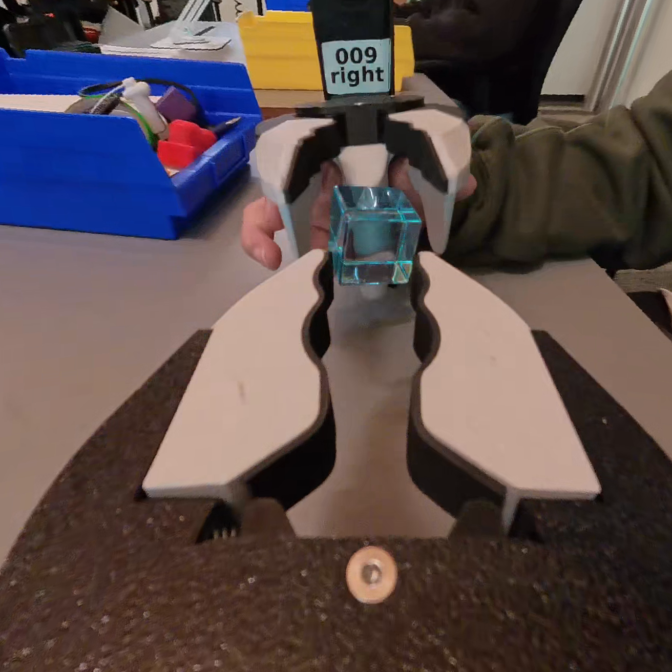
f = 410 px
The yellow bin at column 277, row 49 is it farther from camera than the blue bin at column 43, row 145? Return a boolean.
true
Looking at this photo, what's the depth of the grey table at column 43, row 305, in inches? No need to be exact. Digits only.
12
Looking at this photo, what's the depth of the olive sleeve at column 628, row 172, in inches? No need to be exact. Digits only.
12
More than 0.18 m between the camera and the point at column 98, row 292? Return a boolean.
true
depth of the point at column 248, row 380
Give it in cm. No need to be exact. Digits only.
8
